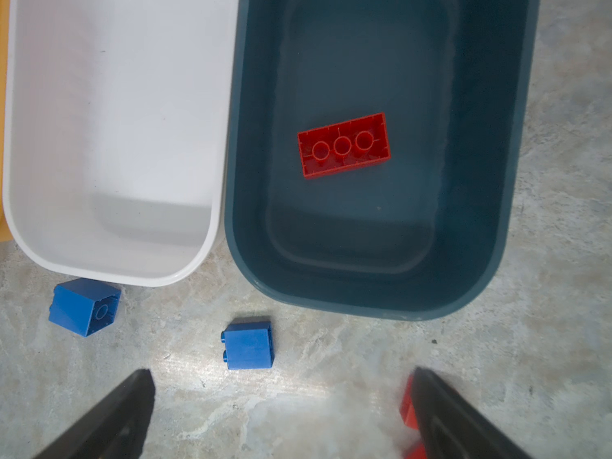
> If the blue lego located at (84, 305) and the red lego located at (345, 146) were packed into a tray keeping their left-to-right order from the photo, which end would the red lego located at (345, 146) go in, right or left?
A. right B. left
A. right
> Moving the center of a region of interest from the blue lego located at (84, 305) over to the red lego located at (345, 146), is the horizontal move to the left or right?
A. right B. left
A. right
